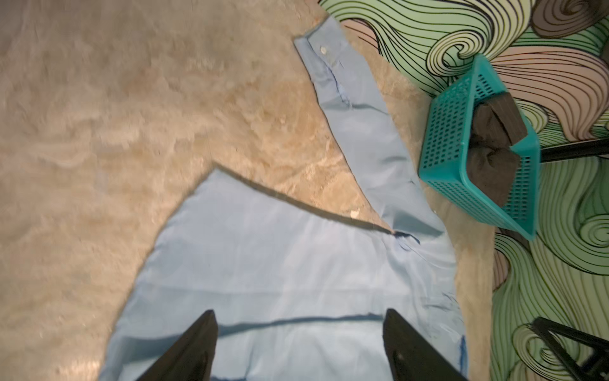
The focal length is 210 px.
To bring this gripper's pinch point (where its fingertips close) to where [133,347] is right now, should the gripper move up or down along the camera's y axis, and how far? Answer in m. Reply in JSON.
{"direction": "down", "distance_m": 0.095}

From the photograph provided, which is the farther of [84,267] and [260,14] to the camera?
[260,14]

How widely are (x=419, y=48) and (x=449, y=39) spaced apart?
0.05 meters

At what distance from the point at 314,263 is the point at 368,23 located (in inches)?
16.56

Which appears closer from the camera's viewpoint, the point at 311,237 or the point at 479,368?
the point at 311,237

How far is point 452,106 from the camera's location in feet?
1.42

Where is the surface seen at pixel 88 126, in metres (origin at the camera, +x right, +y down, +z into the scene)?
(-0.211, -0.065, 0.212)

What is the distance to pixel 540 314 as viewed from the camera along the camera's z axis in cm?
58.3

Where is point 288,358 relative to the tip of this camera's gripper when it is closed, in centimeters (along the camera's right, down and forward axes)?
(-1.5, 15.6, 19.5)

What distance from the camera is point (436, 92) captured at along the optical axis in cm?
51.8

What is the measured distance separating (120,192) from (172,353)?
0.22m

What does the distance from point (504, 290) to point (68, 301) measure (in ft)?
3.19

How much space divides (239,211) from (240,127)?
10.5cm

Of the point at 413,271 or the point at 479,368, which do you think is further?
the point at 479,368

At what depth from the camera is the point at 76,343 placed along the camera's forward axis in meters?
0.20

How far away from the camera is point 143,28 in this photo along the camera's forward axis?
0.24m

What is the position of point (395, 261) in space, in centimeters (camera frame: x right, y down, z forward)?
(18.2, 11.8, 40.8)

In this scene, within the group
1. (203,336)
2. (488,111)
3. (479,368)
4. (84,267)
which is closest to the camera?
(203,336)

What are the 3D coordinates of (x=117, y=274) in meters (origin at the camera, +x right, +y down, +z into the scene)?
(-0.185, 0.075, 0.216)

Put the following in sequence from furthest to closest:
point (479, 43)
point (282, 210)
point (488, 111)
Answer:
1. point (488, 111)
2. point (479, 43)
3. point (282, 210)

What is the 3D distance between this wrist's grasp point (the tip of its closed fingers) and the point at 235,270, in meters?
0.20

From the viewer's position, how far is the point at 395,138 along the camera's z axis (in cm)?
40.5

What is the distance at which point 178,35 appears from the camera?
25.4 centimetres

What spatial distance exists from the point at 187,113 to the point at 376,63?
36.4 centimetres

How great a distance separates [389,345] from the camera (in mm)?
87

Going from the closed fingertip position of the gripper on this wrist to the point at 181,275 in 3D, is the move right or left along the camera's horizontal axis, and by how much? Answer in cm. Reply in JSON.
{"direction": "left", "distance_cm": 13.4}

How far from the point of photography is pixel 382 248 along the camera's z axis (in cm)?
39.2
